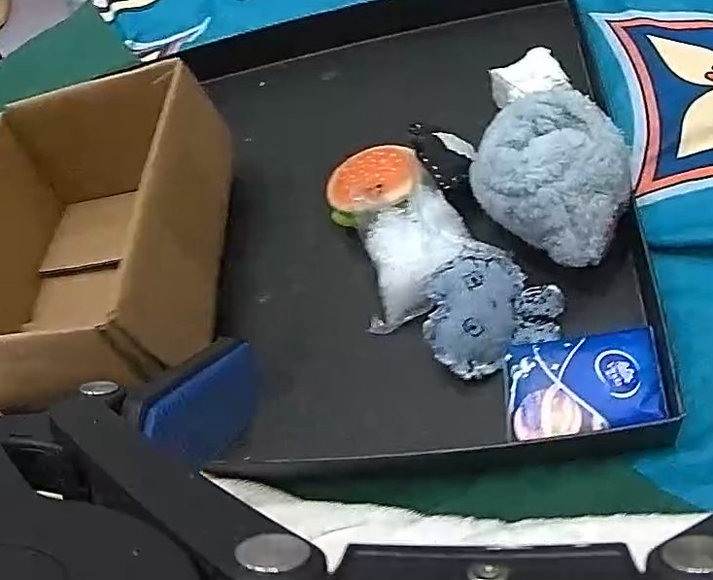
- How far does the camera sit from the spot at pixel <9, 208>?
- 45.3 cm from the camera.
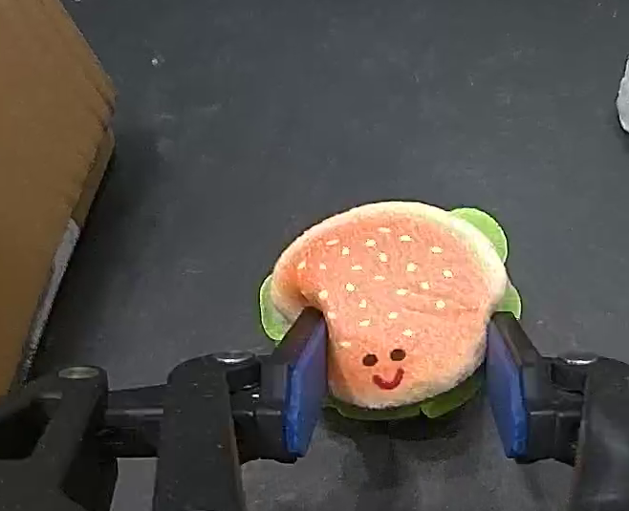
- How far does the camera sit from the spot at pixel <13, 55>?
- 18.0 cm from the camera.
